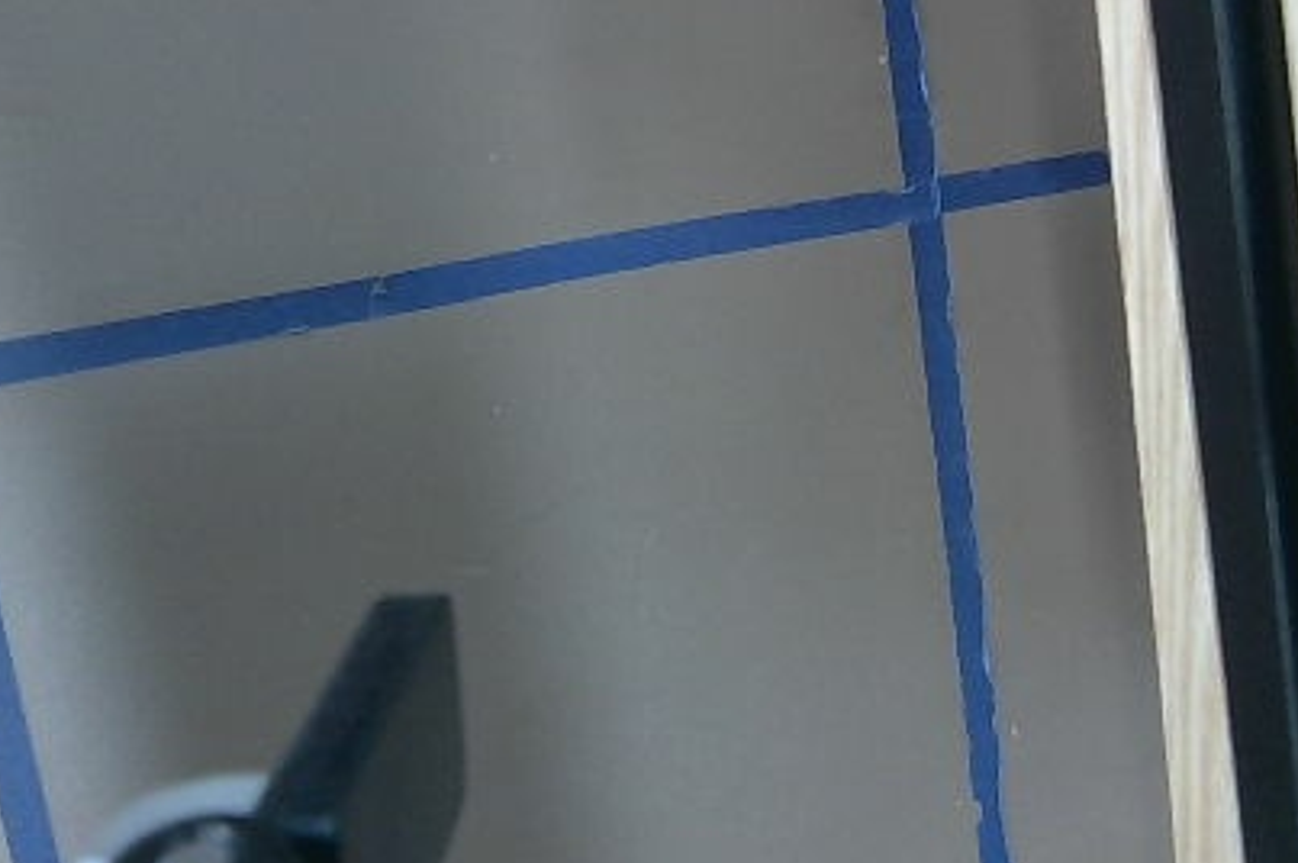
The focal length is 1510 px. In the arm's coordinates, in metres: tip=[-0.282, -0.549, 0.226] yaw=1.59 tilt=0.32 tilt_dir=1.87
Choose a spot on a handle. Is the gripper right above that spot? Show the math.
Handle: at (1241, 304)
Spot straight below the gripper: (595, 323)
Gap right in the image ~ 0.020 m
Gap up in the image ~ 0.039 m
Image right, in the arm's axes = (cos(yaw), sin(yaw)) = (cos(1.59), sin(1.59)) = (-0.019, 1.000)
Image up, in the arm's axes = (-sin(yaw), cos(yaw)) = (-1.000, -0.019)
Move = gap right * image right + gap up * image up = 0.020 * (-0.019, 1.000) + 0.039 * (-1.000, -0.019) = (-0.039, 0.019) m
Target = tip + move = (-0.282, -0.549) + (-0.039, 0.019) = (-0.321, -0.530) m
Distance to move = sqrt((-0.039)**2 + 0.019**2) = 0.043 m
Lined up (within 0.02 m)? 0.043 >= 0.02, so no
